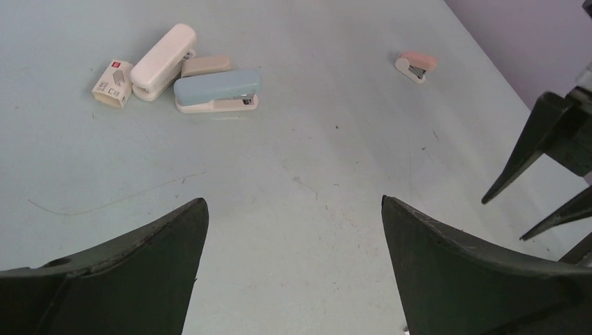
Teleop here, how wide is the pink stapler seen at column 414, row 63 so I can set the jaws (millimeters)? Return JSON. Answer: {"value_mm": 58}
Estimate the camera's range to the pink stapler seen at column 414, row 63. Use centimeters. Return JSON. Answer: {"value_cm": 54.4}
